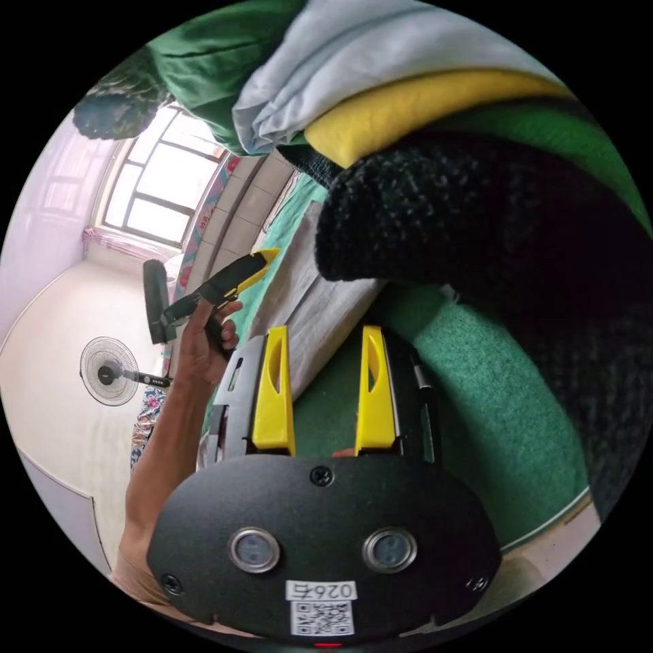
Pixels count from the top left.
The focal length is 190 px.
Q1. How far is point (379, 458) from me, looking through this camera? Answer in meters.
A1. It's about 0.048 meters away.

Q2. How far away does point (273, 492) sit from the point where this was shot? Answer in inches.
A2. Roughly 1.6 inches from the viewpoint.

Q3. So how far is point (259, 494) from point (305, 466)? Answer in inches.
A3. About 0.6 inches apart.

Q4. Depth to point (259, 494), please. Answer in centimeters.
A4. 3.9 centimeters or so.

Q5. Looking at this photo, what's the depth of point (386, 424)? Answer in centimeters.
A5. Roughly 6.6 centimeters.

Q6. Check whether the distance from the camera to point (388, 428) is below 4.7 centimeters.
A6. No

